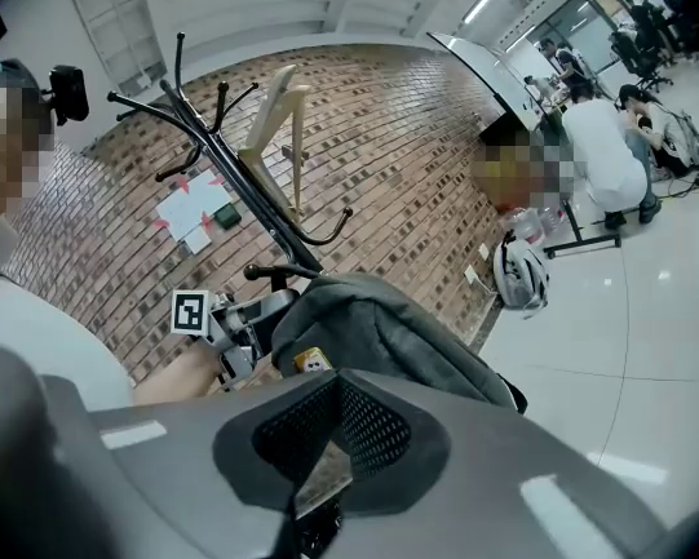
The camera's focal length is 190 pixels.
1. What is the distance between the camera and the bag near (381, 324), in meters?
0.206 meters
2. i need the depth for pixel (461, 173)
In meters, please.
1.201 meters
3. Give me the depth of pixel (399, 98). In meters, please.
1.115 meters
4. Which is more close to camera, pixel (512, 362) or pixel (437, 346)?
Pixel (437, 346)
